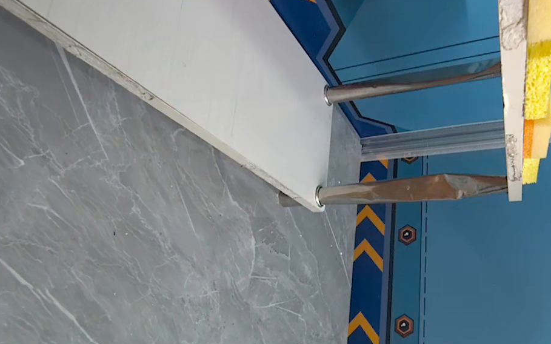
Question: In terms of distance from the camera, does the point at (187, 99) exceed the point at (37, 270)? Reply YES or NO.
Answer: YES

Question: Give me the range from the camera to the point at (54, 8). A rough figure will do. Tell me briefly.
Answer: Approximately 31 cm.

Question: Need the closer of the point at (314, 195) and the point at (30, 29) to the camera. Answer in a sentence.
Answer: It's the point at (30, 29).

Question: What's the depth to the point at (428, 340)? A rough figure will do. Answer in a sentence.
Answer: It's about 80 cm away.

Question: Checking: how far is the point at (428, 340) from the point at (54, 8)? A rough figure will do. Tell me briefly.
Answer: Roughly 80 cm in a straight line.

